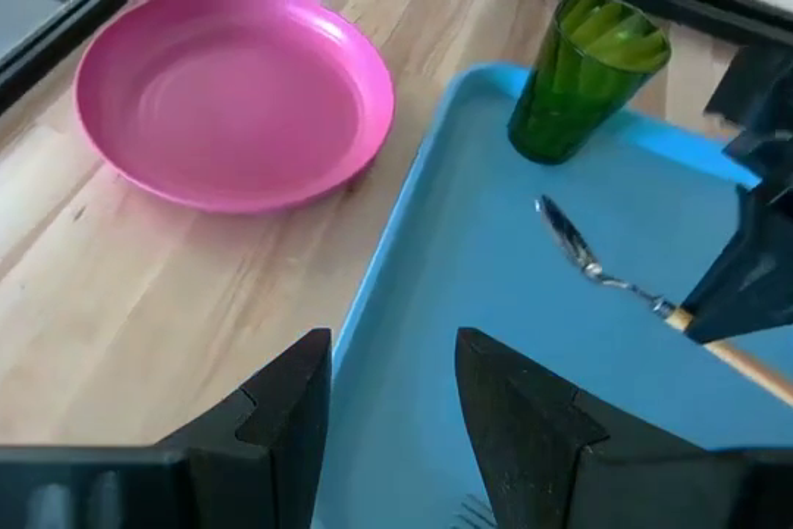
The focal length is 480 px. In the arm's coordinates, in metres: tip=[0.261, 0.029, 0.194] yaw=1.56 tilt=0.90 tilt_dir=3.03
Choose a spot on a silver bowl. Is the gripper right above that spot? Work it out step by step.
Silver bowl: pixel (561, 227)
Spot straight below the gripper: (329, 476)
Offset right in the picture ≈ 0.188 m
Offset up in the picture ≈ 0.196 m
Picture right, in the arm's axes = (cos(yaw), sin(yaw)) = (cos(1.56), sin(1.56)) = (0.011, 1.000)
Picture up, in the arm's axes = (-sin(yaw), cos(yaw)) = (-1.000, 0.011)
Move = offset right × picture right + offset up × picture up = 0.188 × (0.011, 1.000) + 0.196 × (-1.000, 0.011) = (-0.194, 0.190) m
Target = tip + move = (0.261, 0.029) + (-0.194, 0.190) = (0.067, 0.219) m
Distance to move = √((-0.194)² + 0.190²) = 0.272 m
Lined up (within 0.02 m)? 0.272 ≥ 0.02, so no
